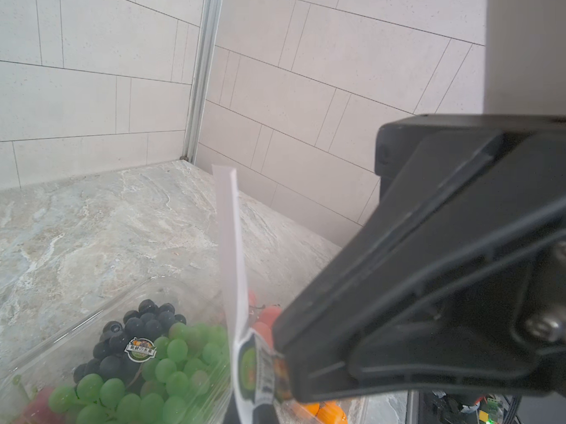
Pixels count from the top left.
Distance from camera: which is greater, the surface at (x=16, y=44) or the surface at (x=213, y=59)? The surface at (x=213, y=59).
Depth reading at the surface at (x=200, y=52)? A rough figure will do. 74 centimetres.
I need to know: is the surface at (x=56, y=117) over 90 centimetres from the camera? Nope.
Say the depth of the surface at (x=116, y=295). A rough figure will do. 34 centimetres.
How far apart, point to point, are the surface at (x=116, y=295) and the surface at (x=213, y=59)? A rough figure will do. 63 centimetres.
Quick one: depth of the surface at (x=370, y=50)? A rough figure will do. 62 centimetres.
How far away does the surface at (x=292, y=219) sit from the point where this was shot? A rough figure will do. 78 centimetres.
